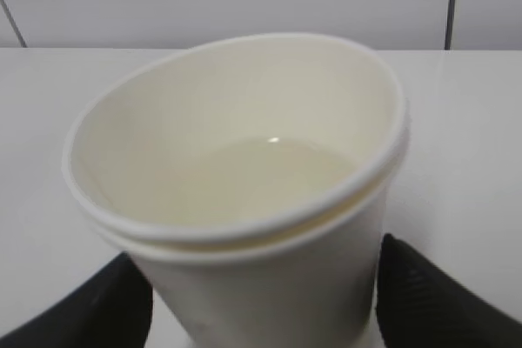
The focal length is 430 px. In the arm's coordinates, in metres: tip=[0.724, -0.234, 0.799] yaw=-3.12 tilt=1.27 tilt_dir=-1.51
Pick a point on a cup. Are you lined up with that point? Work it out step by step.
Cup: pixel (250, 244)
Spot straight below the gripper: (277, 328)
Error right in the picture ≈ 0.003 m
Error up in the picture ≈ -0.028 m, after correcting for the viewing angle (in raw pixels, the point is above the landing spot)
Picture right, in the arm's axes = (cos(yaw), sin(yaw)) = (cos(-3.12), sin(-3.12)) = (-1.000, -0.022)
Picture up, in the arm's axes = (-sin(yaw), cos(yaw)) = (0.022, -1.000)
Move = error right × picture right + error up × picture up = 0.003 × (-1.000, -0.022) + (-0.028) × (0.022, -1.000) = (-0.004, 0.028) m
Target = tip + move = (0.724, -0.234) + (-0.004, 0.028) = (0.720, -0.206) m
Distance to move = √((-0.004)² + 0.028²) = 0.028 m
Lined up (within 0.02 m)? 0.028 ≥ 0.02, so no
